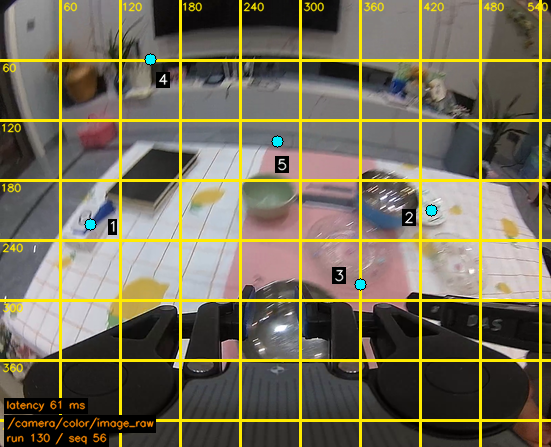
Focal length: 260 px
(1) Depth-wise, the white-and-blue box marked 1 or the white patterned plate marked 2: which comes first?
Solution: The white-and-blue box
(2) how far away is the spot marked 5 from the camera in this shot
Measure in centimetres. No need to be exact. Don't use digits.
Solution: One hundred fifty-one centimetres
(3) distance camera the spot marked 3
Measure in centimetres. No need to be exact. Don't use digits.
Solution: Thirty-nine centimetres
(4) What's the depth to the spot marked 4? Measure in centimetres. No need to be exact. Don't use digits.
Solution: One hundred forty-two centimetres
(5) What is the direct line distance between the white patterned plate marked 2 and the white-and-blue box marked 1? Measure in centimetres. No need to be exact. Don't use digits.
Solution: Seventy-three centimetres
